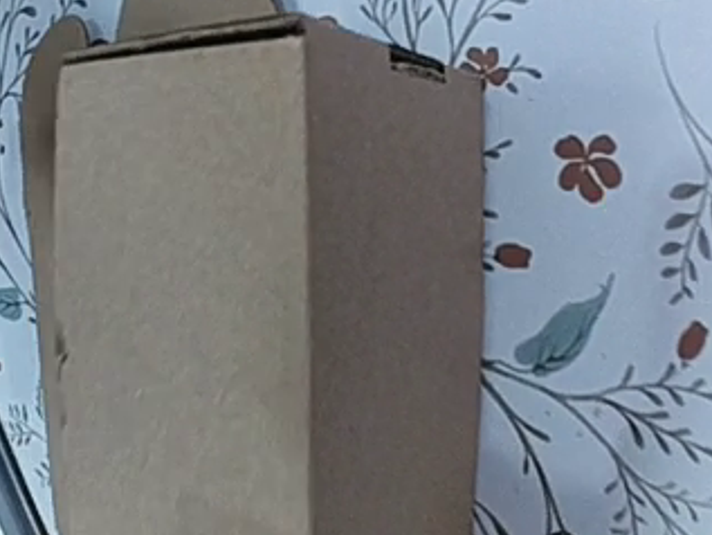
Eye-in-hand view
* **point (614, 306) observed depth:** 177 mm.
* **depth reading for point (380, 304):** 133 mm.
* **closer to camera (point (93, 214) vs point (427, 419)):** Point (93, 214).
* **nearer item, point (656, 167) vs point (290, 277):** Point (290, 277).
* **viewer distance to point (477, 270):** 185 mm.
